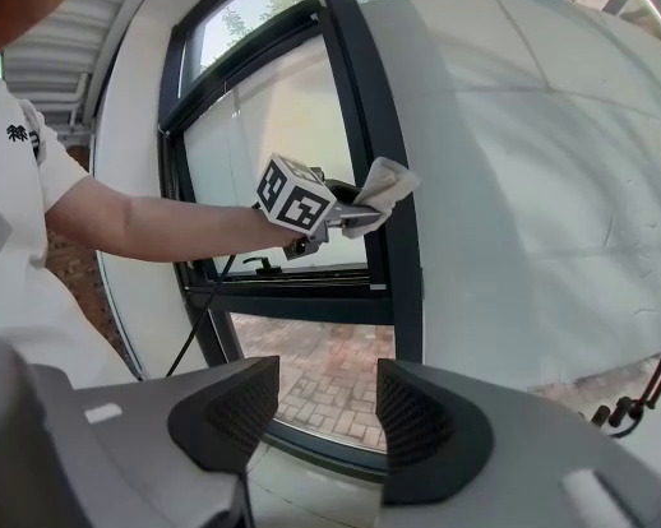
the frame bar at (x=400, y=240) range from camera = 330 millimeters
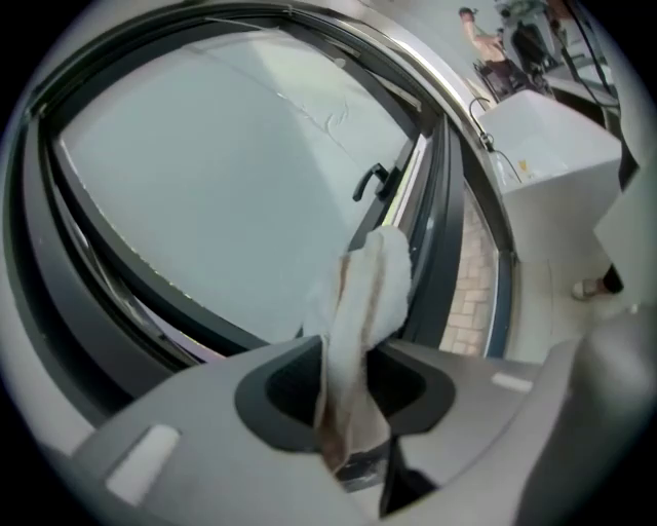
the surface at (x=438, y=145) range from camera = 241 millimeters
